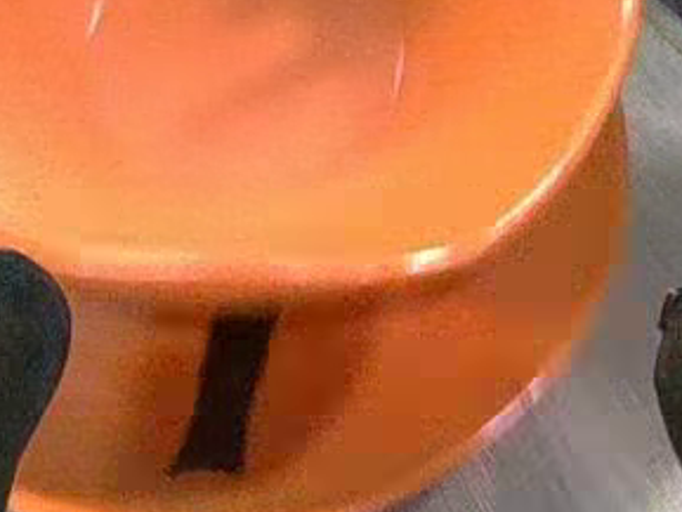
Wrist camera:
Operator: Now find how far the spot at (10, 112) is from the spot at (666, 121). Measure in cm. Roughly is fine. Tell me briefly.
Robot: Roughly 20 centimeters in a straight line.
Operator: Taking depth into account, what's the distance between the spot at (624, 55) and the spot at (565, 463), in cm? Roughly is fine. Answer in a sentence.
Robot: That's roughly 9 centimeters.
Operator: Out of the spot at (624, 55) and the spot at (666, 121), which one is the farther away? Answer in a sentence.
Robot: The spot at (666, 121) is deeper.
